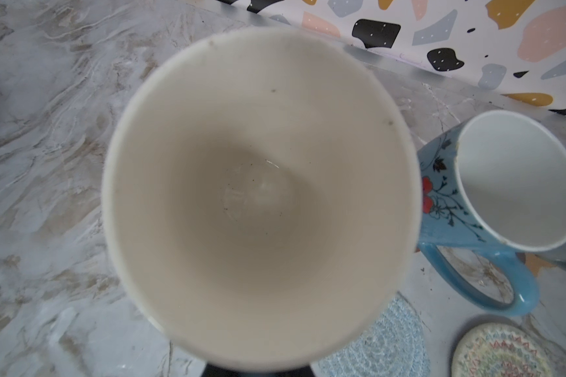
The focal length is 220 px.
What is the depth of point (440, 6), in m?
0.246
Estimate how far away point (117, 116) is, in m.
0.236
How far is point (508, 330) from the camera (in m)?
0.214
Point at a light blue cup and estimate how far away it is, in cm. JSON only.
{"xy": [497, 166], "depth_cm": 15.7}
